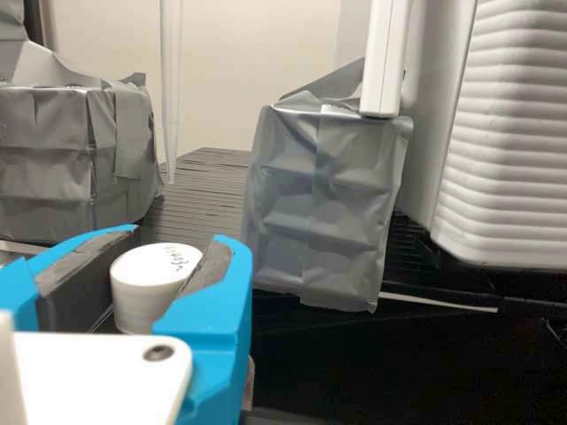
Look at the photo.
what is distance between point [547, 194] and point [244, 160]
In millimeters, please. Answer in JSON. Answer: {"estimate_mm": 552}
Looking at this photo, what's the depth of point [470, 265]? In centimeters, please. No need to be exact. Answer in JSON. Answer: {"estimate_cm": 21}
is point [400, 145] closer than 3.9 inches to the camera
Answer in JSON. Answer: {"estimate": false}
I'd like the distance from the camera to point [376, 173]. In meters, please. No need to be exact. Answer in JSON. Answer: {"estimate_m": 0.22}
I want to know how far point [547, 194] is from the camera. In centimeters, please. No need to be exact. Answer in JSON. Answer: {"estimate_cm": 19}
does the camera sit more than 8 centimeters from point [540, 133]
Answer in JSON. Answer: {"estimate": true}
